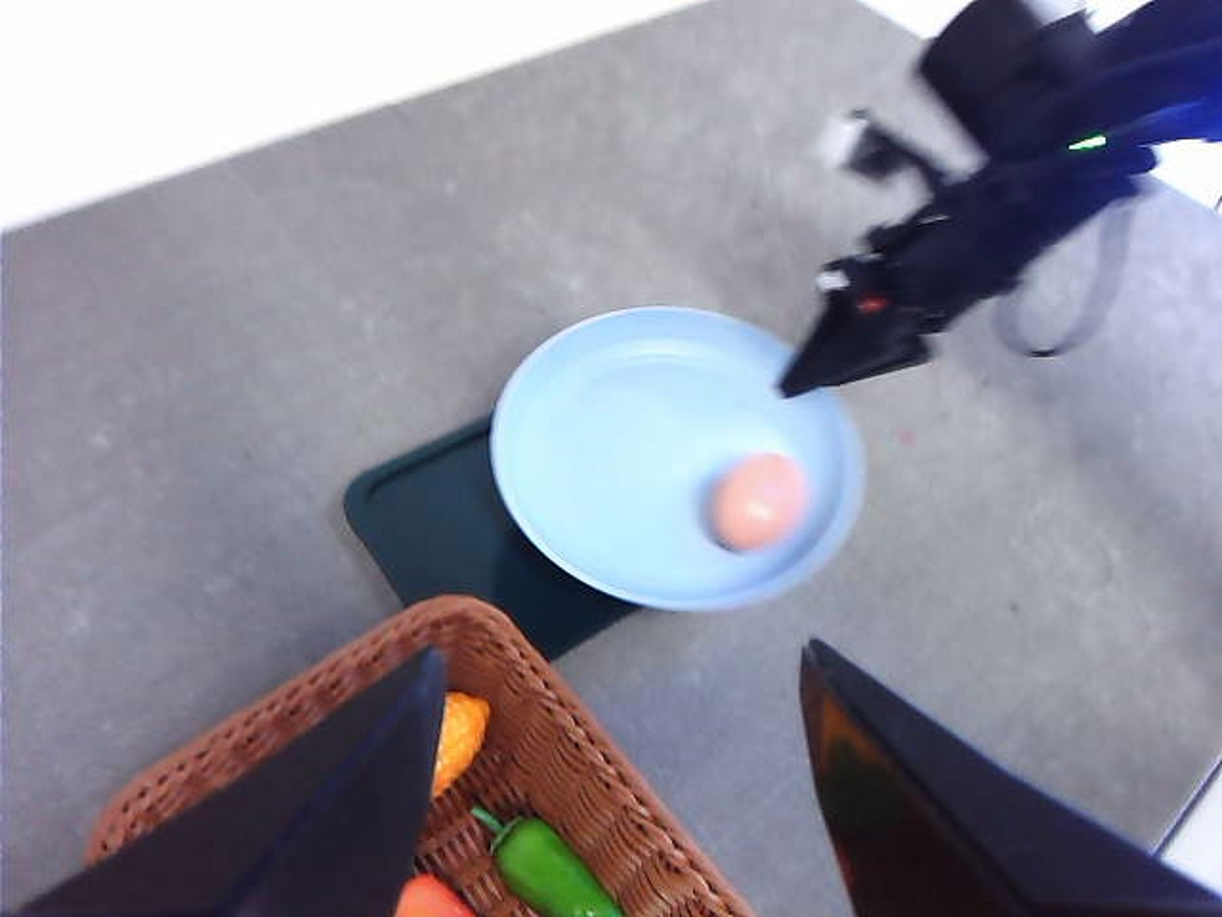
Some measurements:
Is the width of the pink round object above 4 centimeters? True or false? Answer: True
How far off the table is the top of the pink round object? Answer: About 5.8 centimeters
